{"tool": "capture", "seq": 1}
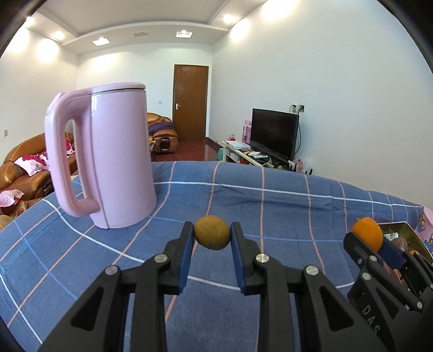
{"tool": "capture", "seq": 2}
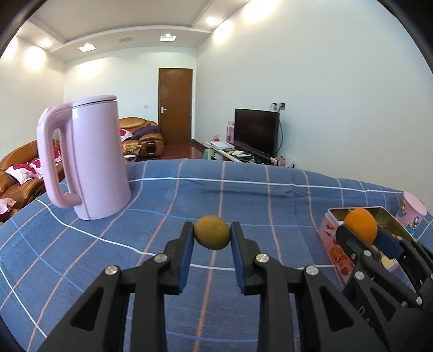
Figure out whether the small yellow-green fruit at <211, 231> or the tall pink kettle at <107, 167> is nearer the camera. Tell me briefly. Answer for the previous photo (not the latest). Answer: It's the small yellow-green fruit.
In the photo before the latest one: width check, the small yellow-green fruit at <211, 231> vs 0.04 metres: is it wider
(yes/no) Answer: No
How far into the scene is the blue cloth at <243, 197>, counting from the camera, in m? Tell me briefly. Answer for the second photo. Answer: Somewhere near 0.303 metres.
